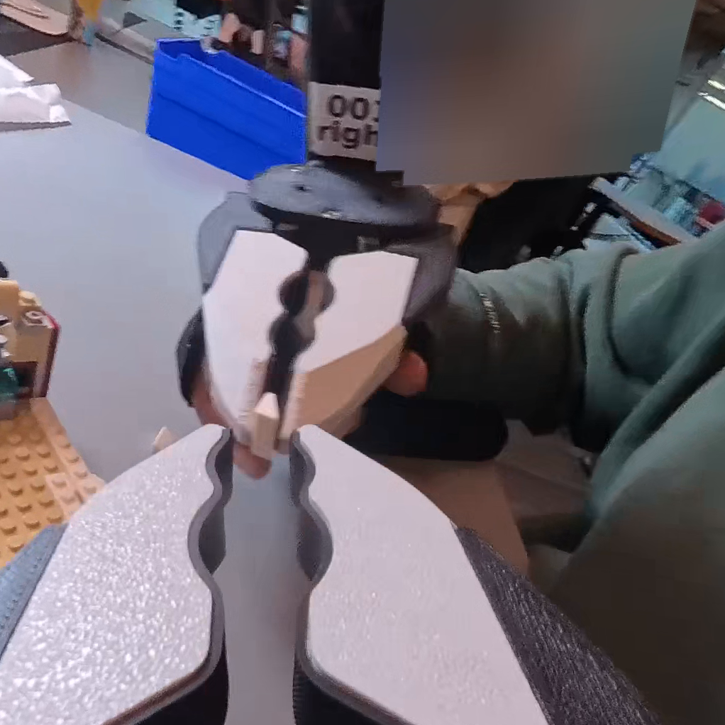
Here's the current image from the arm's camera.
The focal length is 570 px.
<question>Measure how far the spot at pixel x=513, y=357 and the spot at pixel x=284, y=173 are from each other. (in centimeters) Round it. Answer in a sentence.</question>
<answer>The estimated distance from the spot at pixel x=284, y=173 to the spot at pixel x=513, y=357 is 21 cm.</answer>
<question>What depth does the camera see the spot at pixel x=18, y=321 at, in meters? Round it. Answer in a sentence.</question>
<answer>The spot at pixel x=18, y=321 lies at roughly 0.20 m from the camera.</answer>
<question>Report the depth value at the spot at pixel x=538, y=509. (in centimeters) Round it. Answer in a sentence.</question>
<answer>The estimated depth of the spot at pixel x=538, y=509 from the camera is 40 cm.</answer>
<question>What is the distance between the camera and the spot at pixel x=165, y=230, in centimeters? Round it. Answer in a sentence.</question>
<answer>Along the camera's viewing axis, the spot at pixel x=165, y=230 is 48 cm out.</answer>
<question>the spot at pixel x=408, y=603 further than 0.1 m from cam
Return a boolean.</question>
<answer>false</answer>
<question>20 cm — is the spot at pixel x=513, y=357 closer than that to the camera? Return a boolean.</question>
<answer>false</answer>
